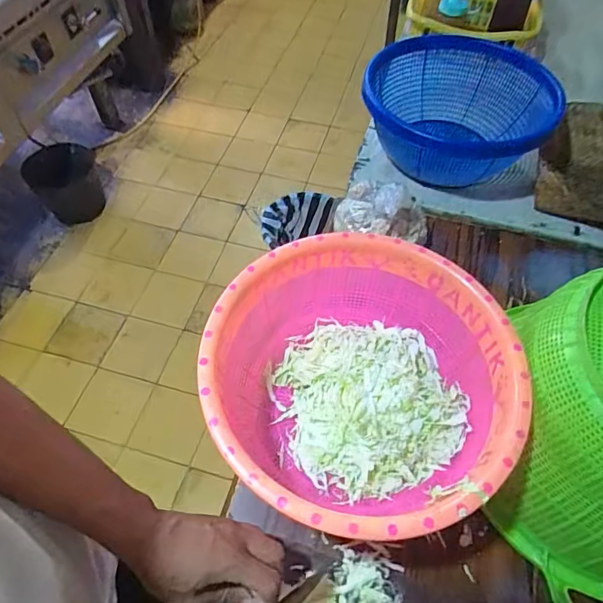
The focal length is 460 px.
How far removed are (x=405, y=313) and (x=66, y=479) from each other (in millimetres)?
406

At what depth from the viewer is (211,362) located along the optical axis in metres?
0.447

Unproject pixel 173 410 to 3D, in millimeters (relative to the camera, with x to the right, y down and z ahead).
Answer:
(-367, 314, 1309)

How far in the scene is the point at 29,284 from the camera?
152.3cm

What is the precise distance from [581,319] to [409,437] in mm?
209

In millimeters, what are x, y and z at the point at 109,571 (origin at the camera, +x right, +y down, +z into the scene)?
(-178, 251, 423)

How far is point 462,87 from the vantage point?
2.643ft

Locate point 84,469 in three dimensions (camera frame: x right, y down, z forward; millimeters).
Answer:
(-171, 133, 360)

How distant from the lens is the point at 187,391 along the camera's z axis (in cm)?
135.2

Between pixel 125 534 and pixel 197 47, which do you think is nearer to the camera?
pixel 125 534

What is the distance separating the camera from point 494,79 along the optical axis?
777mm

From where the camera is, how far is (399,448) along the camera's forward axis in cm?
51.2

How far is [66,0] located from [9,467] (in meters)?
1.615

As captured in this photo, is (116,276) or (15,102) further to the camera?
(116,276)

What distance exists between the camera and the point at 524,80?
75.3 cm

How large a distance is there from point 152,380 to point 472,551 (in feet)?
3.520

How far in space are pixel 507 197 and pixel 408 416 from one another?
453 mm

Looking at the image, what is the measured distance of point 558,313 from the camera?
0.448 meters

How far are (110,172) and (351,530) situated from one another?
1839 mm

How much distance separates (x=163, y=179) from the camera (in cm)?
183.5

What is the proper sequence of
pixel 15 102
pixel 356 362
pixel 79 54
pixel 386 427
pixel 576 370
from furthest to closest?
pixel 79 54, pixel 15 102, pixel 356 362, pixel 386 427, pixel 576 370

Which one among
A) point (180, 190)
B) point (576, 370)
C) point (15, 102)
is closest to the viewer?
point (576, 370)
